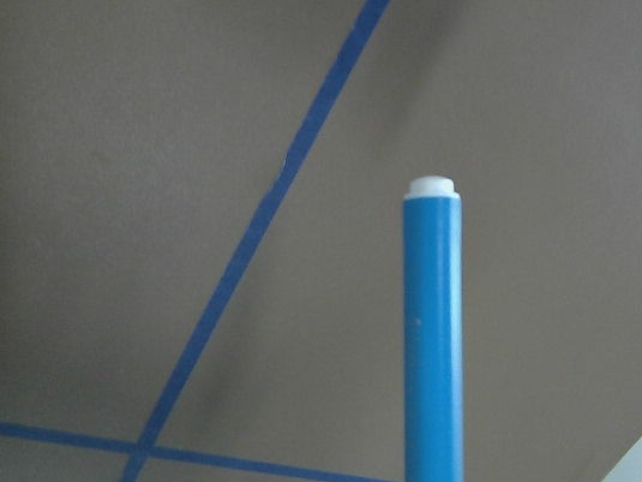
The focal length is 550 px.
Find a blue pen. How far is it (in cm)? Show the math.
Position in the image: (433, 203)
Edges: (404, 351), (460, 350)
Size in the image = √((460 − 404)² + (351 − 350)²) = 56 px
Physical size ≈ 1.3 cm
Depth = focal length × physical size ÷ size in the image = 550 × 1.3 ÷ 56 = 12.8 cm
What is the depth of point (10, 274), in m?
0.273
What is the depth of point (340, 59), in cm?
26.8
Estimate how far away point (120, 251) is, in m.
0.283
